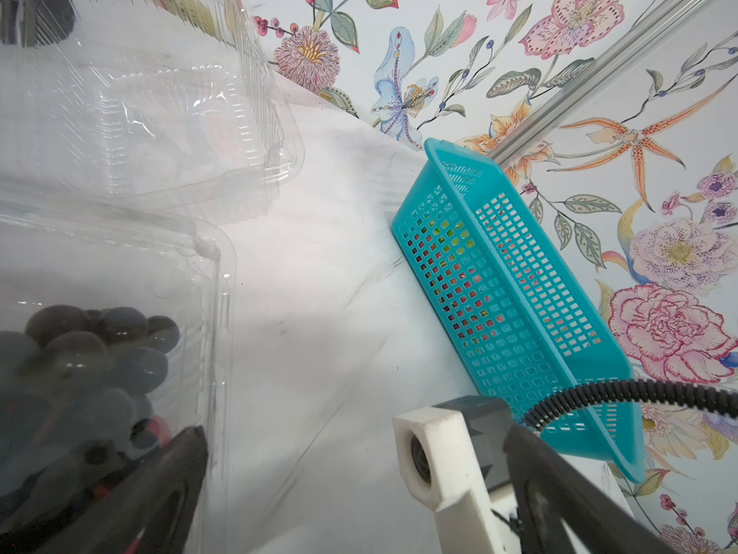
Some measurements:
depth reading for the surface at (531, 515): 8.7 cm
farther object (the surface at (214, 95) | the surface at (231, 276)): the surface at (214, 95)
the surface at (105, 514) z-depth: 6.2 cm
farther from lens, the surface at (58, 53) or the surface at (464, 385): the surface at (464, 385)
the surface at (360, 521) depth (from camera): 20.4 cm
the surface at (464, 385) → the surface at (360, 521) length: 18.5 cm
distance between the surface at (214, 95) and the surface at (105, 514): 33.3 cm
